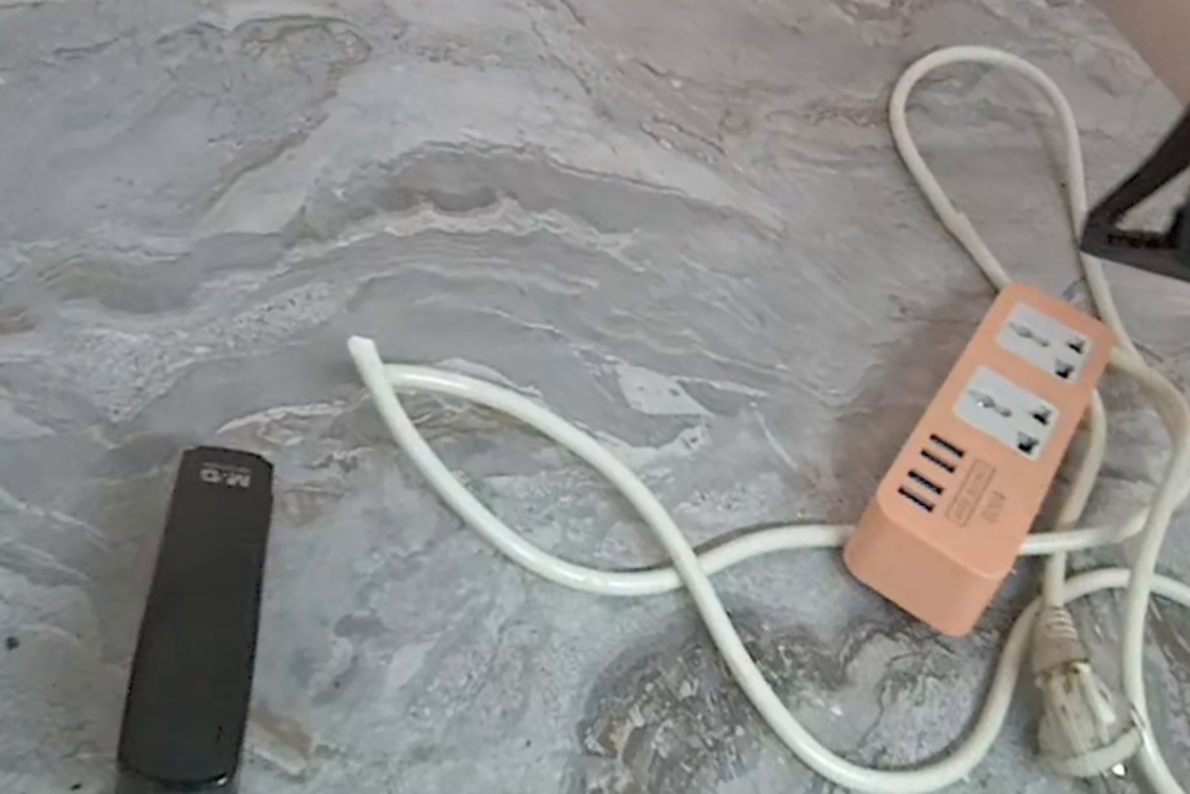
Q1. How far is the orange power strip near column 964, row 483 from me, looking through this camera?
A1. About 40.1 centimeters.

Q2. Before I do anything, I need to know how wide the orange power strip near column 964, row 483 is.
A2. Close to 4.8 centimeters.

